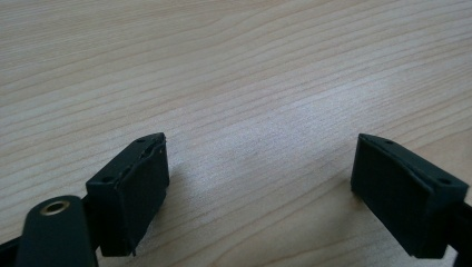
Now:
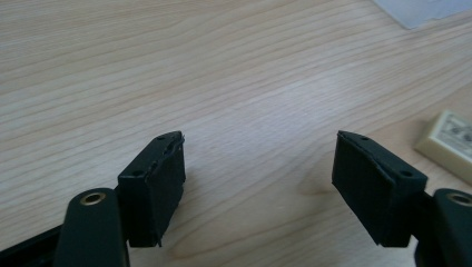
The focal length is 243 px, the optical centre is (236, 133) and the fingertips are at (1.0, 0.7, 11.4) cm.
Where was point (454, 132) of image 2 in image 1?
out of view
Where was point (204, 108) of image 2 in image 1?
[245, 111]
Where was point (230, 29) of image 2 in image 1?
[271, 27]
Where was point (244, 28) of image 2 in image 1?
[285, 26]
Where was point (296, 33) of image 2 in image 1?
[341, 32]
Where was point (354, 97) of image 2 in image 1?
[409, 102]
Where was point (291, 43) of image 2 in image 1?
[336, 43]
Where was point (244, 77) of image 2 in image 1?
[287, 78]
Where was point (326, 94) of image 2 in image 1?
[377, 98]
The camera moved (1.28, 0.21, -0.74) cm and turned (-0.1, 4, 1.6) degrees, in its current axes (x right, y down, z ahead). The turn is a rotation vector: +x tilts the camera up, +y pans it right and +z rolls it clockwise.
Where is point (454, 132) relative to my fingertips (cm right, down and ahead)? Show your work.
Match in image 1: out of view, so can't triangulate
Estimated depth ≈ 11.2 cm
Right of the camera ≈ 10.2 cm
Down from the camera ≈ 0.0 cm
From the fingertips = (right, down, depth) − fingertips = (10.2, 0.0, 11.2) − (1.0, 0.7, 11.4) = (9.2, -0.7, -0.2) cm
Between the fingers? no
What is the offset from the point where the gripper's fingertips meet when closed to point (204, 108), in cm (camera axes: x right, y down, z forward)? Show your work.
Match in image 1: (245, 111)
Lens distortion: small
With the camera's turn undone = (245, 111) rotated by (0.1, -4, -1.6) degrees = (227, 111)
Parallax in x = 227 − 204 = 23 px
Pixels from centre = 227 − 236 = -9 px
Depth = (focal length × move right − pixels from centre × move ahead) ÷ parallax = (243 × 1.28 − (-9) × (-0.74)) ÷ 23 = (311.04 − 6.66) ÷ 23 = 304.38 ÷ 23 = 13.2 cm
Right of the camera = (x − centre x) × depth ÷ focal length = (204 − 236) × 13.2 ÷ 243 = -1.7 cm
Down from the camera = (y − centre y) × depth ÷ focal length = (108 − 133) × 13.2 ÷ 243 = -1.4 cm
From the fingertips = (right, down, depth) − fingertips = (-1.7, -1.4, 13.2) − (1.0, 0.7, 11.4) = (-2.7, -2.1, 1.8) cm
Between the fingers? no
